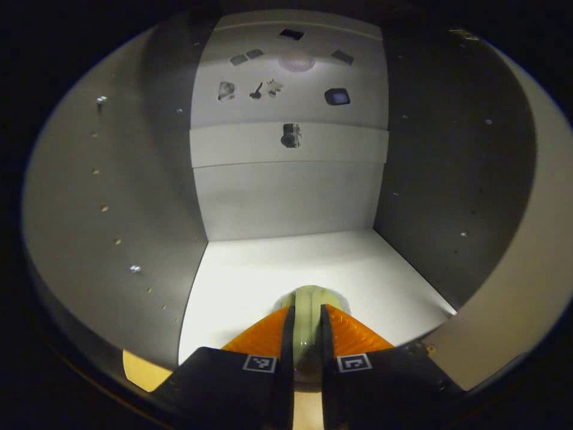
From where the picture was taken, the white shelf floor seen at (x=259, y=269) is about 11.3 inches away.
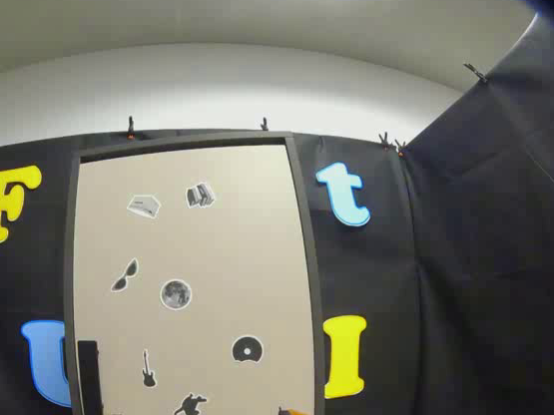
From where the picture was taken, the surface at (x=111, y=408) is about 12.5 inches away.
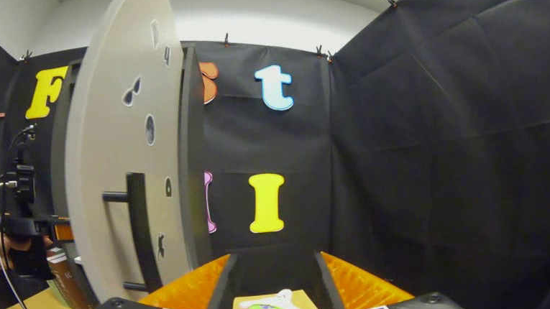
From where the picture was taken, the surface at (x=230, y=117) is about 37.8 inches away.
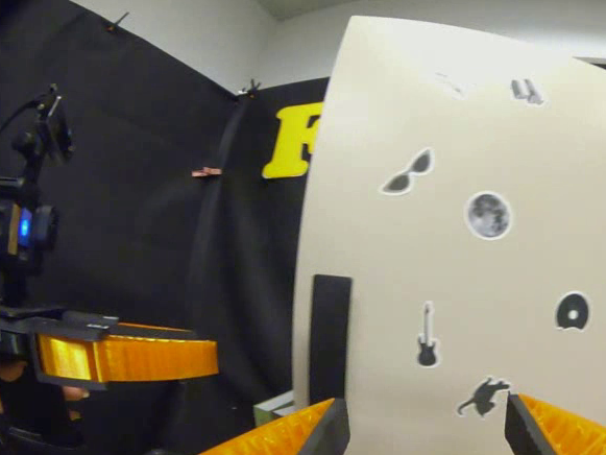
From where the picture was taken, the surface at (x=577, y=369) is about 8.4 inches away.
